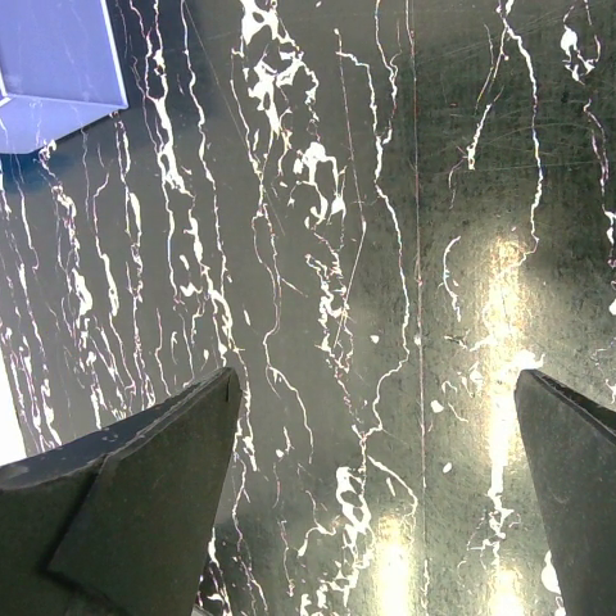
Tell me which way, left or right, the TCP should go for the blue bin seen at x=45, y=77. left
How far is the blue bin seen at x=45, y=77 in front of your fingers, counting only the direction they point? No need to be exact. 0.23 metres
